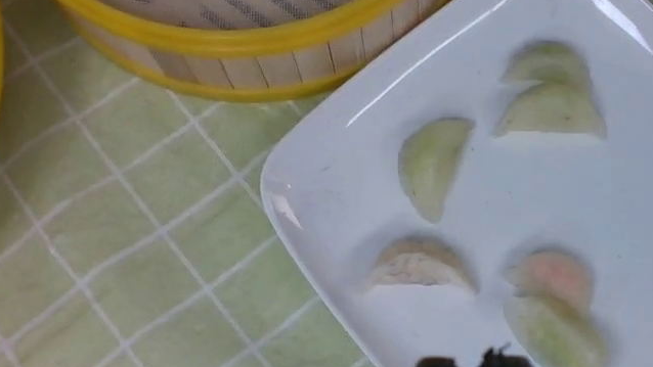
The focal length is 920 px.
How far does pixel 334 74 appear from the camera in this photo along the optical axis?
19.06 inches

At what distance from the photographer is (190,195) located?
1.620 ft

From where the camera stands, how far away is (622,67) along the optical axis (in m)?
0.488

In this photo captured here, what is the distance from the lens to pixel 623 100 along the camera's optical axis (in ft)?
1.585

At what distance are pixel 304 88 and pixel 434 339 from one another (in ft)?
0.485

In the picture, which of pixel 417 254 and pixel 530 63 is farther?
pixel 530 63

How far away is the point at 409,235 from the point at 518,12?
13.9 cm

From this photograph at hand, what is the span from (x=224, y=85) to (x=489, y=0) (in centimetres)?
14.8

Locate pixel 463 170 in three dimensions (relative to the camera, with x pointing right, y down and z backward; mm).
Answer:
(71, -7, -479)

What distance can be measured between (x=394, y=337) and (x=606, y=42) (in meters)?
0.198

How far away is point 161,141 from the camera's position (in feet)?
1.653

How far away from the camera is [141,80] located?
515 millimetres

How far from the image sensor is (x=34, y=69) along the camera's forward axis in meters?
0.521

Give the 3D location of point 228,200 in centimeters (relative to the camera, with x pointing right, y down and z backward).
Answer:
(-5.0, 0.9, -49.1)

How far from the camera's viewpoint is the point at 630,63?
488mm

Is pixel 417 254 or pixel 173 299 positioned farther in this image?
pixel 173 299

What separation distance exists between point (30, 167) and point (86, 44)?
7.3cm

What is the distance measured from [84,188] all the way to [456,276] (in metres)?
0.198

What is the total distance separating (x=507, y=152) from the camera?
480 mm

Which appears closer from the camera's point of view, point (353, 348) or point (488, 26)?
point (353, 348)

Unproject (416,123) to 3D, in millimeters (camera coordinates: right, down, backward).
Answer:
(47, -32, -487)
